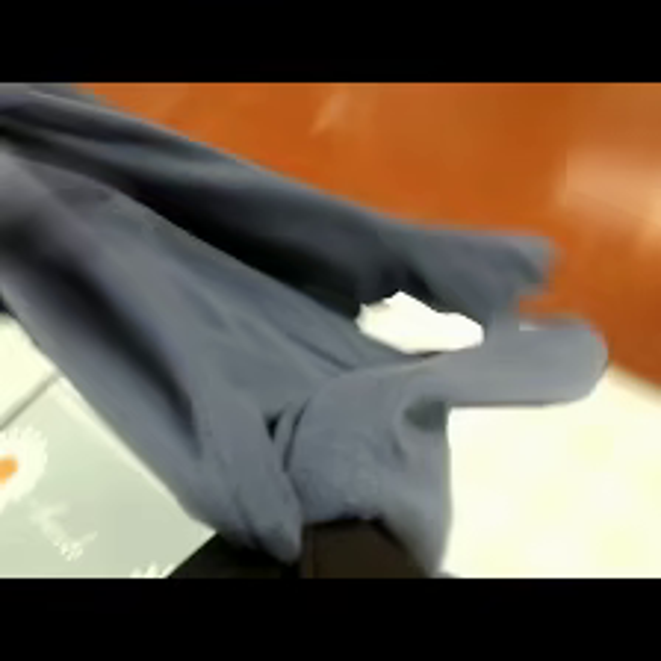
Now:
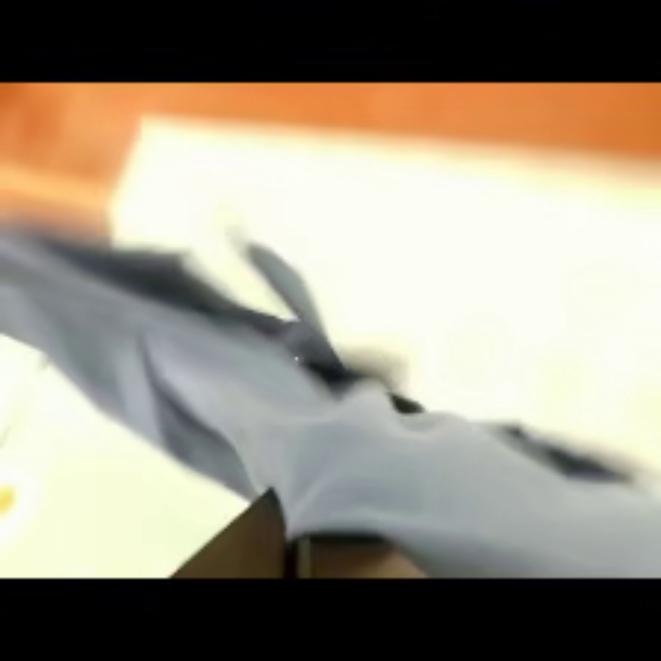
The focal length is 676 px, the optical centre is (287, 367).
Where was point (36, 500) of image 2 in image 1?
[33, 471]
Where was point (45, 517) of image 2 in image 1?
[39, 490]
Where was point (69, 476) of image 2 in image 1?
[74, 458]
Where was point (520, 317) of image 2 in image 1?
[529, 427]
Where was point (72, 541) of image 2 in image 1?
[63, 517]
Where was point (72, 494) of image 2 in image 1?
[73, 474]
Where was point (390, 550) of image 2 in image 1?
on the gripper
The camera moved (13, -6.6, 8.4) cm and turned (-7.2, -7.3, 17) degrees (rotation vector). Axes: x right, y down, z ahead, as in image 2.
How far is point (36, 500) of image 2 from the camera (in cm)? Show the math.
In image 1: (33, 471)
Lens distortion: small
Corrected for the turn = (33, 471) rotated by (7.2, 7.3, -17) degrees = (156, 438)
Parallax in x = 156 - 36 = 120 px
Pixels from centre = 156 - 287 = -131 px
Depth = (focal length × move right - pixels from centre × move ahead) / parallax = (676 × 13 - (-131) × 8.4) / 120 = (8788 - (-1100.4)) / 120 = 9888.4 / 120 = 82.4 cm
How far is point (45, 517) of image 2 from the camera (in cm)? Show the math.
In image 1: (39, 490)
Lens distortion: small
Corrected for the turn = (39, 490) rotated by (7.2, 7.3, -17) degrees = (167, 453)
Parallax in x = 167 - 45 = 122 px
Pixels from centre = 167 - 287 = -120 px
Depth = (focal length × move right - pixels from centre × move ahead) / parallax = (676 × 13 - (-120) × 8.4) / 122 = (8788 - (-1008)) / 122 = 9796 / 122 = 80.3 cm
